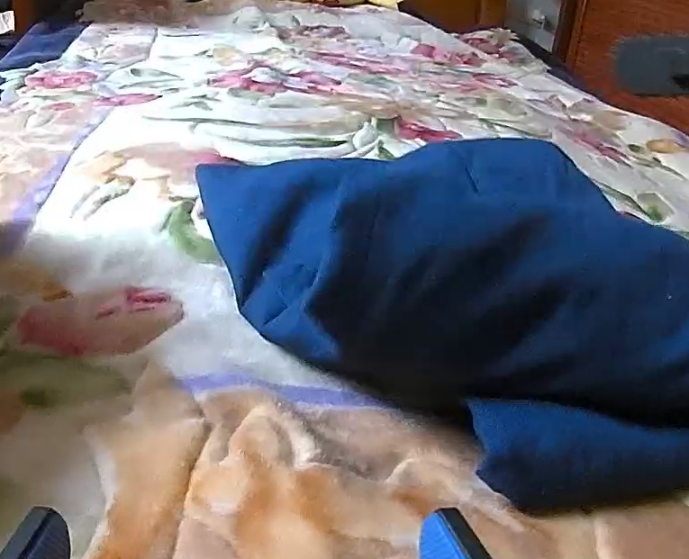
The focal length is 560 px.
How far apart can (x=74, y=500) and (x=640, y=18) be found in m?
1.711

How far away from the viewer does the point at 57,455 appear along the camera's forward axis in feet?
0.524

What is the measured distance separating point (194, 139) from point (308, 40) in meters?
0.861

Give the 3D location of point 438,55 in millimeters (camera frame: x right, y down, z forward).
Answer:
(249, -565, 1307)

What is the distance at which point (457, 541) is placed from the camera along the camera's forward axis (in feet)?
0.317

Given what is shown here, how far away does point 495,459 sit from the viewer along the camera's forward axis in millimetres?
188

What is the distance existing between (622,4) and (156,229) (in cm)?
162.9

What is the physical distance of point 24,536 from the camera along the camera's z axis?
0.079 metres

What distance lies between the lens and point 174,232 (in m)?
0.332

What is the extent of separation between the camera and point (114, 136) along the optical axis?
18.91 inches

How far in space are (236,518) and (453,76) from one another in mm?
1070

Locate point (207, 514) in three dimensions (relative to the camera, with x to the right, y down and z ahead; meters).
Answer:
(-0.037, 0.064, 0.140)

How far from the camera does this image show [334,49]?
3.777ft

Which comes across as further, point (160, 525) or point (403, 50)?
point (403, 50)

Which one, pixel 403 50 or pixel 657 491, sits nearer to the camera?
pixel 657 491

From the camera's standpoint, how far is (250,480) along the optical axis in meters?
0.154

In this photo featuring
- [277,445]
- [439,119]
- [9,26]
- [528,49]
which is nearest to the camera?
[277,445]

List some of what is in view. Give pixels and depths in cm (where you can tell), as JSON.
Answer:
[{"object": "dark blue garment", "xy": [491, 303], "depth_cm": 19.5}, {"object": "floral blanket", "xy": [274, 67]}]
